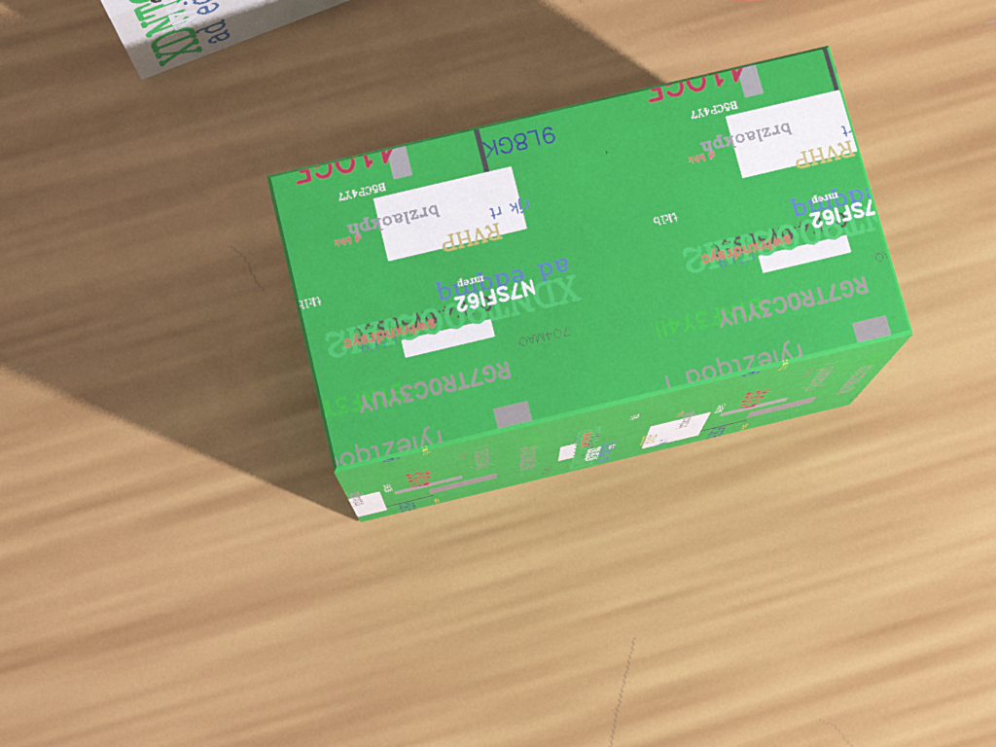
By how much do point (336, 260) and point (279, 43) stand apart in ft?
0.36

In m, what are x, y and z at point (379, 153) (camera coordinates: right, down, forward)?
(-0.024, -0.045, 0.412)

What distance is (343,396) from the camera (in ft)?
1.32

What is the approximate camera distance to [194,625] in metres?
0.47

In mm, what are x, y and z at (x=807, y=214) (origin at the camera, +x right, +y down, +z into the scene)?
(63, -32, 409)

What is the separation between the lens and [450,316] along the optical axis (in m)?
0.41

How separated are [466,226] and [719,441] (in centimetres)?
10.2

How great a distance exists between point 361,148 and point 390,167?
0.08 metres

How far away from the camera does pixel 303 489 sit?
0.48m

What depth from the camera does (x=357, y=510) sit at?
1.490ft

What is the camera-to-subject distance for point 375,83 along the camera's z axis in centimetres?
49.7

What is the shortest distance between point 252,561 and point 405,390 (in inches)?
3.56

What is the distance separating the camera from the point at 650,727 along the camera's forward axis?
465 millimetres

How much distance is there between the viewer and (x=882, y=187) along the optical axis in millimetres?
491

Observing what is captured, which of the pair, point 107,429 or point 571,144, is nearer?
point 571,144

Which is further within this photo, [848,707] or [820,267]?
[848,707]

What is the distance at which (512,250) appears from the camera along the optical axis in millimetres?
408

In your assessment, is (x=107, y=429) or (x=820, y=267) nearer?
(x=820, y=267)

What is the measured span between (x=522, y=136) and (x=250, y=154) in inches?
4.09

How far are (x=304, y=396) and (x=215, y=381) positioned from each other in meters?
0.02

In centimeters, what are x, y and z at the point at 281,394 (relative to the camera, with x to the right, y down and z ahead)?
(-5.2, 0.5, 48.1)
